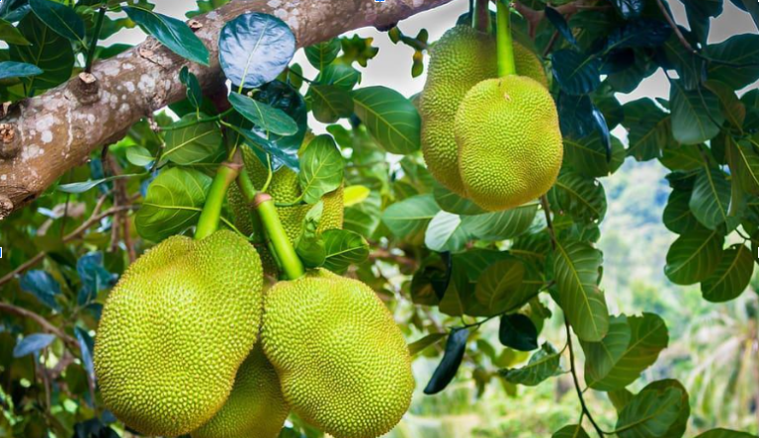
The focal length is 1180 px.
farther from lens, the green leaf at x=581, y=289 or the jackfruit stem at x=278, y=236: The green leaf.
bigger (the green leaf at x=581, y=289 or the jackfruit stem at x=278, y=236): The green leaf.
